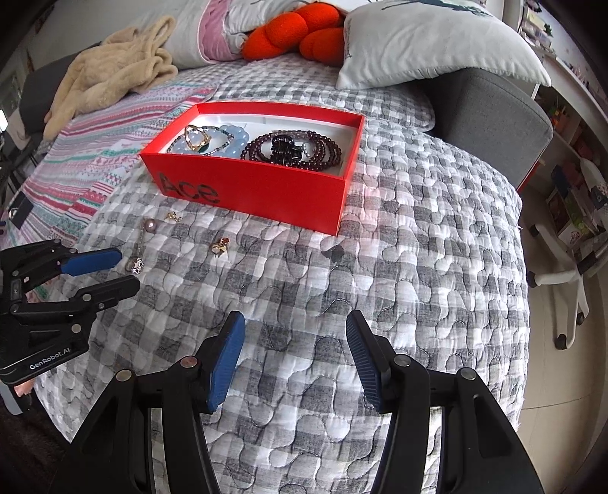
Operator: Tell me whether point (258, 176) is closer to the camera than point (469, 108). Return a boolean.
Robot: true
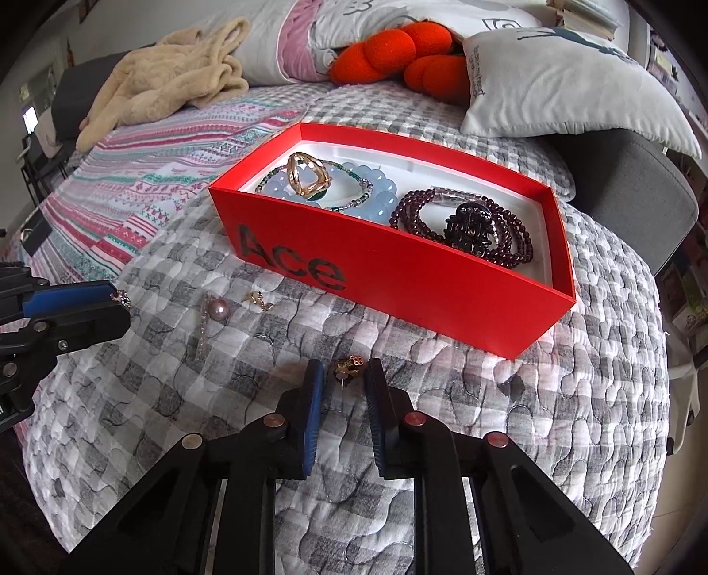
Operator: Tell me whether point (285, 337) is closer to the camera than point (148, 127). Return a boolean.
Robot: true
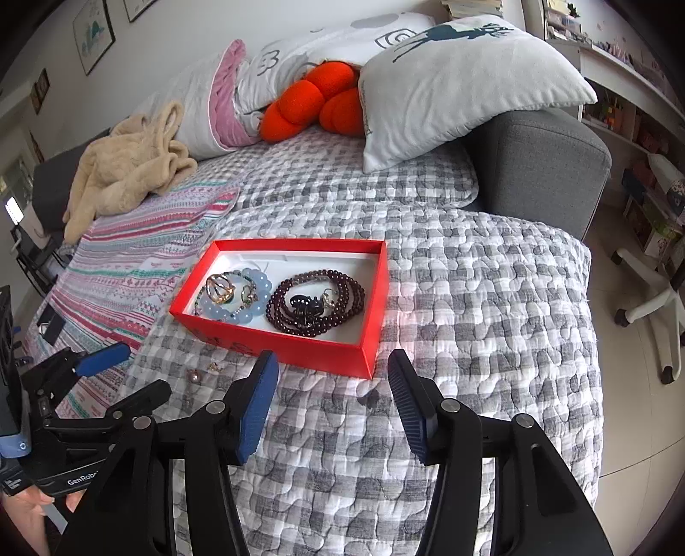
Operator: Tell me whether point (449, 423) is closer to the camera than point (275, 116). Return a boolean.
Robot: true
